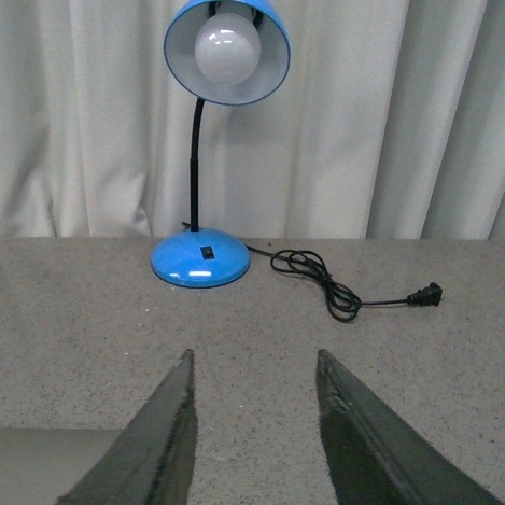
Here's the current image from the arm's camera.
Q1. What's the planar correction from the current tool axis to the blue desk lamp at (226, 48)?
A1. The sideways and vertical offset from the gripper's axis to the blue desk lamp at (226, 48) is 0.3 cm right and 4.6 cm up.

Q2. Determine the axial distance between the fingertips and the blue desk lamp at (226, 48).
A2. The forward distance from the fingertips along the gripper's pointing direction to the blue desk lamp at (226, 48) is 33.7 cm.

